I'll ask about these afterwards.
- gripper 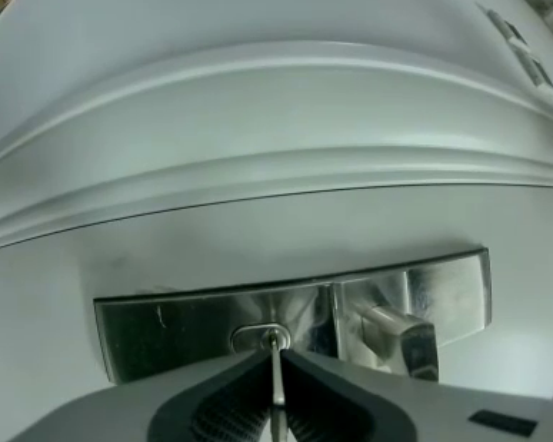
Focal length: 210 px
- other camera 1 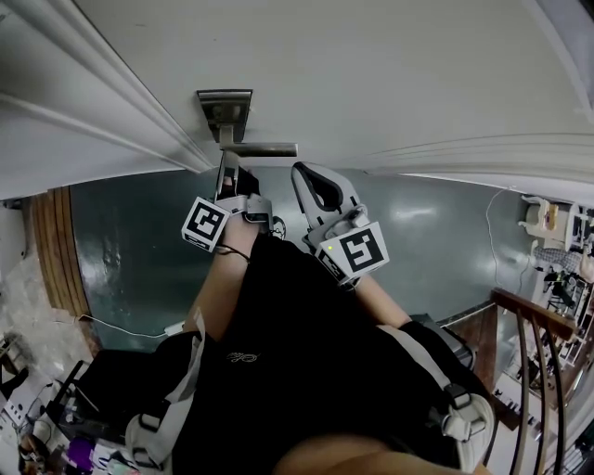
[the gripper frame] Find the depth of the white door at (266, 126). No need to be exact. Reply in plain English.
About 15 cm from the camera.

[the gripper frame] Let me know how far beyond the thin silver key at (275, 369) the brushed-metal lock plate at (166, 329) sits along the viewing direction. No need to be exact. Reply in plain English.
Depth difference is 3 cm.

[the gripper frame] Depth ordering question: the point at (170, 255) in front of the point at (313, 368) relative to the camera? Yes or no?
No

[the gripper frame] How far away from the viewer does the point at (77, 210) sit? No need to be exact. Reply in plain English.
Maybe 14 cm.

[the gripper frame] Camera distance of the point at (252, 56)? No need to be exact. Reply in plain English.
14 cm from the camera.

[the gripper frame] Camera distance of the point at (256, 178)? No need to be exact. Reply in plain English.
It's roughly 15 cm from the lens.

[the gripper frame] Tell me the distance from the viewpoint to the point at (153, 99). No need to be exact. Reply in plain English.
I'd estimate 14 cm.

